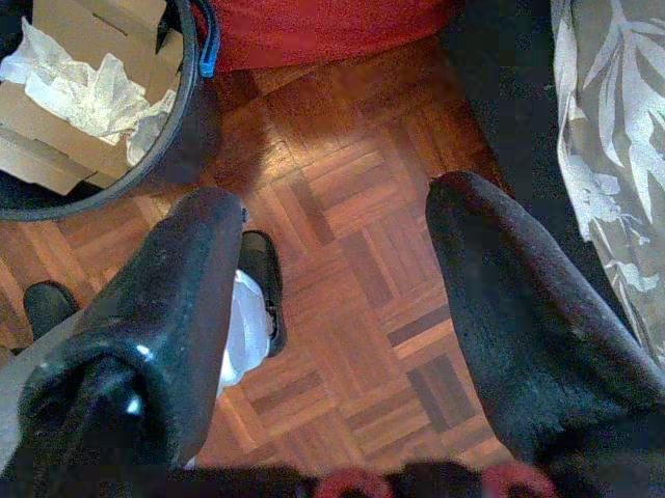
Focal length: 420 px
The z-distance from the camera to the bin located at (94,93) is 48 centimeters.
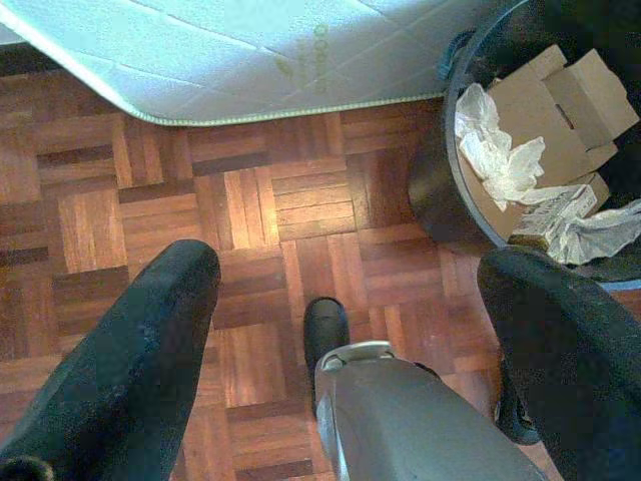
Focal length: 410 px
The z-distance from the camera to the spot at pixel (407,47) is 49 centimeters.
